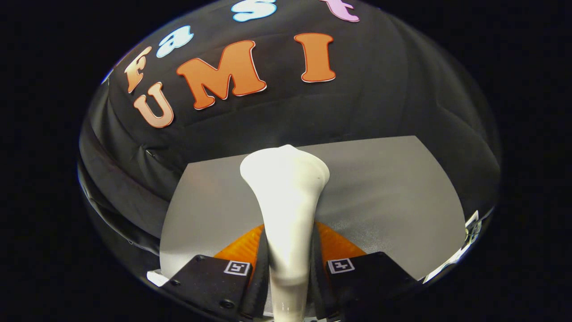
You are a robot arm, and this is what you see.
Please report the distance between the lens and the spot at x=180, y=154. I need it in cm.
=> 78.7 cm
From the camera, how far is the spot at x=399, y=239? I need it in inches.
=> 5.1 in
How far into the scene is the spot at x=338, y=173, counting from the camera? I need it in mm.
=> 228 mm
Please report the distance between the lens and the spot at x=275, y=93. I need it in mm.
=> 600 mm
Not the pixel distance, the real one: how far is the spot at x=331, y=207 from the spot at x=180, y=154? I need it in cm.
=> 100.7 cm
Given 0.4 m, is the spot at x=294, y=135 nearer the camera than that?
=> nope
